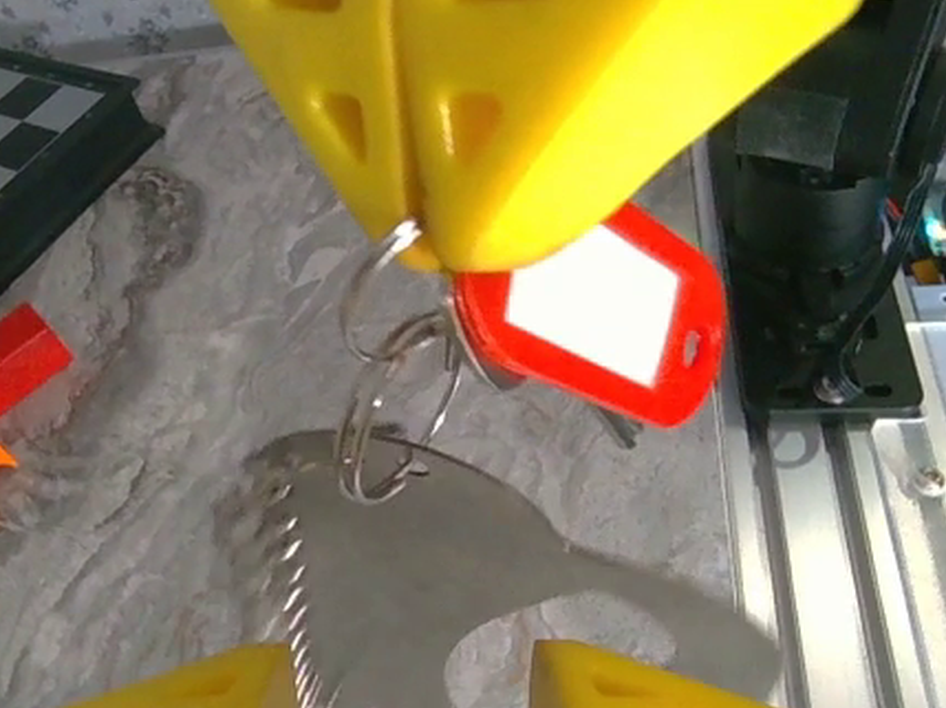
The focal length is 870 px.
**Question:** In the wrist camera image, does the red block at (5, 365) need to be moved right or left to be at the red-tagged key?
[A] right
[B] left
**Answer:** A

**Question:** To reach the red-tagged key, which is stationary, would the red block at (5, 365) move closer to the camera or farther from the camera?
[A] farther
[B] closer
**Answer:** B

